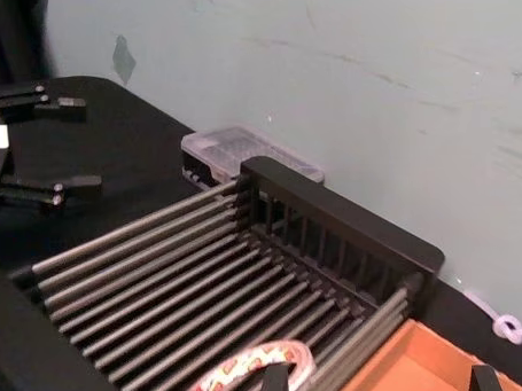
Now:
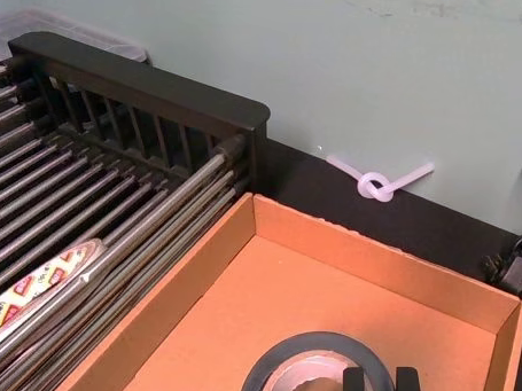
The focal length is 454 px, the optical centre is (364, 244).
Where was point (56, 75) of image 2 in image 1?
[269, 192]
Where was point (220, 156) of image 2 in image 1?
[404, 290]
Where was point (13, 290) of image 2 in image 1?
[222, 369]
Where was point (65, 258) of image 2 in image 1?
[267, 351]
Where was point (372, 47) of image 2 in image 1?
out of view
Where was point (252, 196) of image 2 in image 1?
[415, 324]
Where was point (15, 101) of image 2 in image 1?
[230, 205]
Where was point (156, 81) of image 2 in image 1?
[352, 214]
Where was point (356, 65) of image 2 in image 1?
[514, 225]
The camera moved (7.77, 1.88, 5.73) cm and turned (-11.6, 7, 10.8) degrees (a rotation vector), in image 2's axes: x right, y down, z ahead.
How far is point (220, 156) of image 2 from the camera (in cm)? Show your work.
Same point in image 1: (404, 290)
Lens distortion: small
With the camera's turn undone = (404, 290) rotated by (11.6, -7, -10.8) degrees = (348, 195)
Shift in x = 348 - 220 = 128 px
Pixels from centre = 348 - 364 = -16 px
Depth = (focal length × move right - pixels from centre × move ahead) / shift = (454 × 7.77 - (-16) × 5.73) / 128 = (3527.58 - (-91.68)) / 128 = 3619.26 / 128 = 28.3 cm
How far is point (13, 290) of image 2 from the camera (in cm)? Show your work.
Same point in image 1: (222, 369)
Lens distortion: small
With the camera's turn undone = (222, 369) rotated by (11.6, -7, -10.8) degrees = (184, 307)
Shift in x = 184 - 13 = 171 px
Pixels from centre = 184 - 364 = -180 px
Depth = (focal length × move right - pixels from centre × move ahead) / shift = (454 × 7.77 - (-180) × 5.73) / 171 = (3527.58 - (-1031.4)) / 171 = 4558.98 / 171 = 26.7 cm
